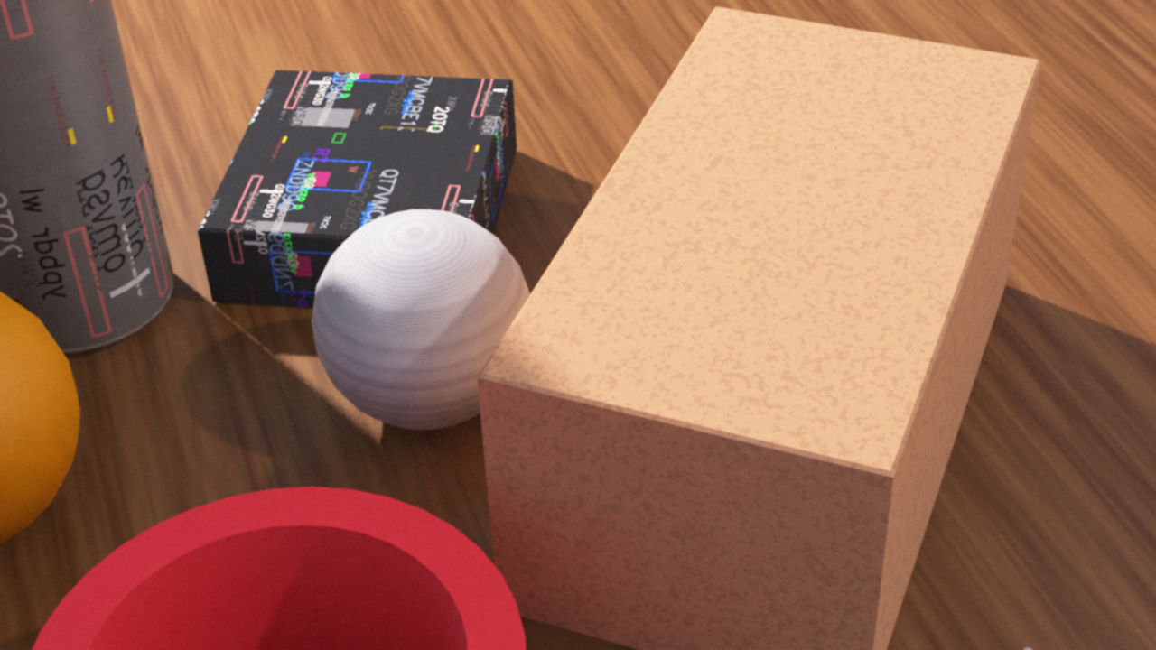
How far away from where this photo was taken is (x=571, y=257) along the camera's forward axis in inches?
15.69

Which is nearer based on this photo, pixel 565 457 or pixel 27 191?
pixel 565 457

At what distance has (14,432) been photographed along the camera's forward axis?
40.5 centimetres

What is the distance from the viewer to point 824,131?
17.10 inches

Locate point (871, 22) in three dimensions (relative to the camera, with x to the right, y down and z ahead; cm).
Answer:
(10.3, -10.6, 61.9)

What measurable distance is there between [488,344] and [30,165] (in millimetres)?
126

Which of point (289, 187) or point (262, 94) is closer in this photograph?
point (289, 187)

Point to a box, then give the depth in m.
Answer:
(349, 172), 0.511 m

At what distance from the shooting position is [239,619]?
389mm

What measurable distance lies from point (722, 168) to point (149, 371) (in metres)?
0.173

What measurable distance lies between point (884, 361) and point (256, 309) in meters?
0.209

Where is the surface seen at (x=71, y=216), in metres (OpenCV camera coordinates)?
(-0.132, -0.028, 0.462)

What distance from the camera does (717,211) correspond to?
0.410 metres

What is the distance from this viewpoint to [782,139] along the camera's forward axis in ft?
1.418

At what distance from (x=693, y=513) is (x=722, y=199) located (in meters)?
0.082

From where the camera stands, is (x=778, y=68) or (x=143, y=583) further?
(x=778, y=68)

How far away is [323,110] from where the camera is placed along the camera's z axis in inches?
21.13

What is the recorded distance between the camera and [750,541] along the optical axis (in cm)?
37.0
